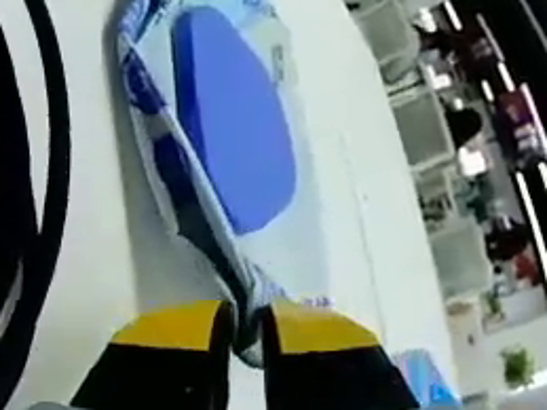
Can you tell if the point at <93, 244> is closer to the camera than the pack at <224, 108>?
yes
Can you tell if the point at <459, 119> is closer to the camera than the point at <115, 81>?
no
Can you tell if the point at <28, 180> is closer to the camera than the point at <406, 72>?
yes
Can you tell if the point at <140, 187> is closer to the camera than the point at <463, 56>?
yes
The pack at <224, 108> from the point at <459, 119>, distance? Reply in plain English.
Measured in 3D, the distance from the pack at <224, 108> to the point at <459, 119> is 2646 millimeters.
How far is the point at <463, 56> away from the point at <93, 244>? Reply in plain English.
A straight line from the point at <463, 56> to the point at <93, 244> would be 3709 millimeters long.
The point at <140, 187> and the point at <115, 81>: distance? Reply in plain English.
The distance separating the point at <140, 187> and the point at <115, 81> is roughly 39 millimeters.
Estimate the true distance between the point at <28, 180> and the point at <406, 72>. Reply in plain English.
The straight-line distance between the point at <28, 180> and the point at <406, 72> is 3044 millimeters.
